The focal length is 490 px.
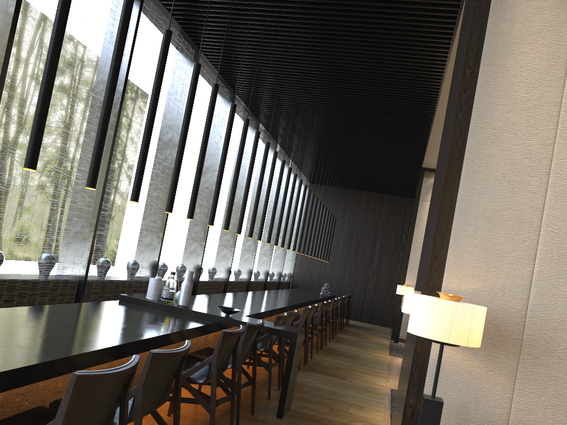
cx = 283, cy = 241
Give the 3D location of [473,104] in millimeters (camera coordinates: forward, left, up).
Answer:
(2959, -1148, 825)

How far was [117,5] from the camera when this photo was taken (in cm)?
516

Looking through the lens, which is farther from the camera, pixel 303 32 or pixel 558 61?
pixel 303 32

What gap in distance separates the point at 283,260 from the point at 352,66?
8.13 meters

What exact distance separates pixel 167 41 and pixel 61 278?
99.9 inches

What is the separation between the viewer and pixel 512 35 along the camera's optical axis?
2936mm

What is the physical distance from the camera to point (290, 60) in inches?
249

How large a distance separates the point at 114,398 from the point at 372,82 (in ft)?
18.5

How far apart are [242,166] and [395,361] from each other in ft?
14.8

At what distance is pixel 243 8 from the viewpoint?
5.30 m

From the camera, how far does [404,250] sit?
1457cm

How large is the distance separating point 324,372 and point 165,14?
4874 mm

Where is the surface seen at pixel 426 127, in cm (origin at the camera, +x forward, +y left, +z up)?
(802, -233, 187)

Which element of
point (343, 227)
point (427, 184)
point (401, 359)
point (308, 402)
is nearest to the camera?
point (308, 402)

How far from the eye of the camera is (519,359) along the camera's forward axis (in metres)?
2.79

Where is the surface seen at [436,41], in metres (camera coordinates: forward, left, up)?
(5.23, -1.63, 2.13)

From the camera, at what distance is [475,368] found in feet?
9.28

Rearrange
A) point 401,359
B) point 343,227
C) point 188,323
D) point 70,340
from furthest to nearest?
1. point 343,227
2. point 401,359
3. point 188,323
4. point 70,340

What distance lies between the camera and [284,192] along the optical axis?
25.3ft

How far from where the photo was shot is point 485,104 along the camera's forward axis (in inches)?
116

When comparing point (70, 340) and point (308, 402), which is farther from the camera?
point (308, 402)

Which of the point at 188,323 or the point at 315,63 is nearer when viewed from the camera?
the point at 188,323

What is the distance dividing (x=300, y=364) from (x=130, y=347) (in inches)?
160
